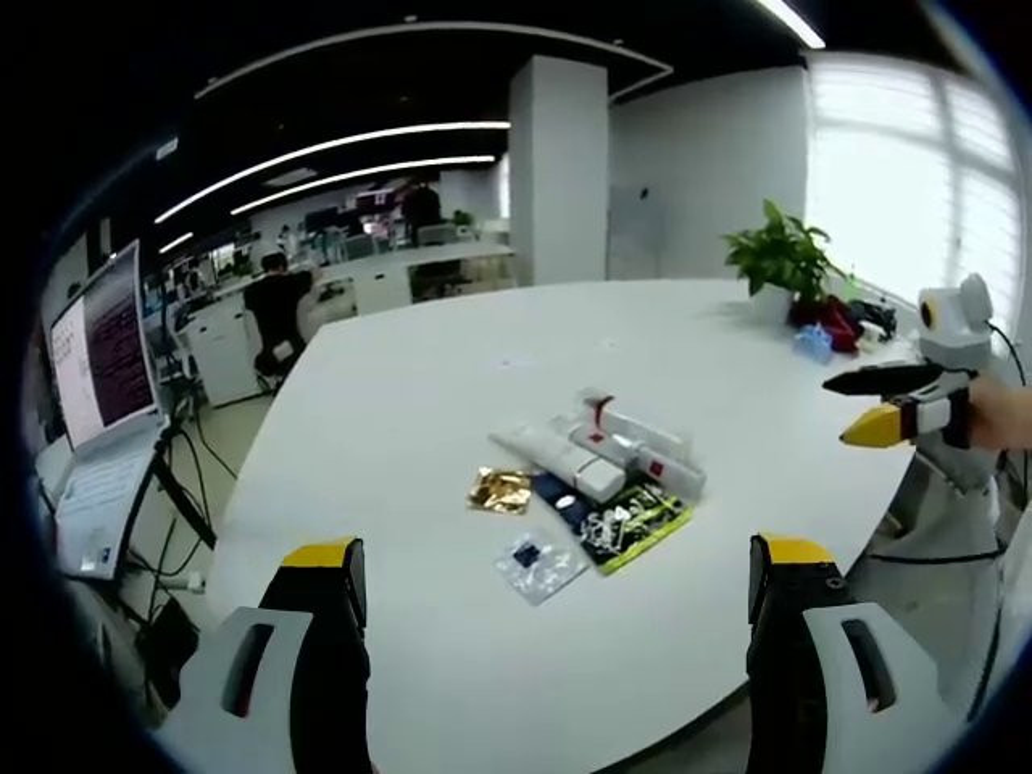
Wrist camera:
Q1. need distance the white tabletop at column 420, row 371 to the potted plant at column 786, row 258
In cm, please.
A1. Roughly 101.7 centimetres in a straight line.

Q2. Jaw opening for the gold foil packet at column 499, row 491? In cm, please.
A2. 6.7 centimetres or so.

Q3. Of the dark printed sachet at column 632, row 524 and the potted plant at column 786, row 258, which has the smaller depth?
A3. The dark printed sachet sits closer.

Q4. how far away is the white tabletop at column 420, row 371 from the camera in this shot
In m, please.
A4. Roughly 0.607 metres from the viewpoint.

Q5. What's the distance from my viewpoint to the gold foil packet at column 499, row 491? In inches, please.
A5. That's 13.9 inches.

